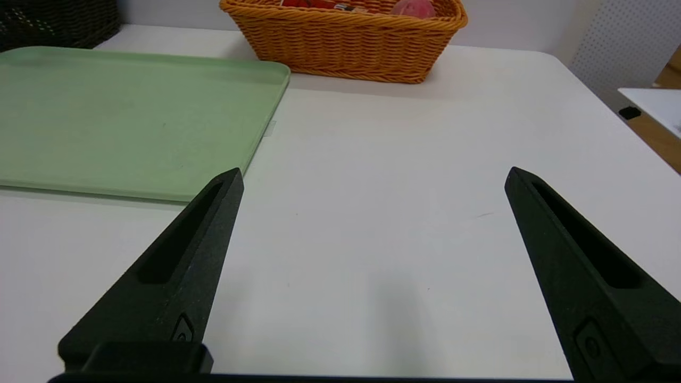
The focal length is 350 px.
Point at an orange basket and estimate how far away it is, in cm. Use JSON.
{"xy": [376, 46], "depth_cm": 41.4}
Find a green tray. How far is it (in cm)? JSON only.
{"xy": [129, 124], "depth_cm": 34.8}
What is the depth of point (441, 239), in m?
0.249
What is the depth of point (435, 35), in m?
0.389
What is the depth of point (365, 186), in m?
0.292
